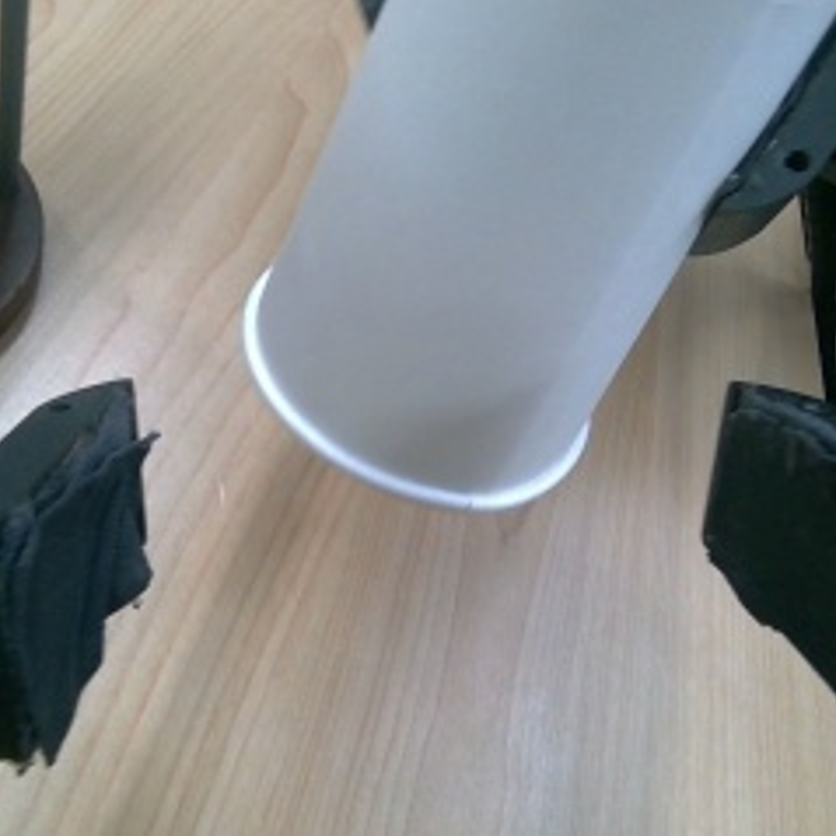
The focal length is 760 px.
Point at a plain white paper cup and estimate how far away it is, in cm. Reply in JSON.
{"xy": [554, 117], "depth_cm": 10.0}
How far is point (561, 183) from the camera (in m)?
0.10
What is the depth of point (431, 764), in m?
0.18
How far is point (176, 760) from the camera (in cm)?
16.2
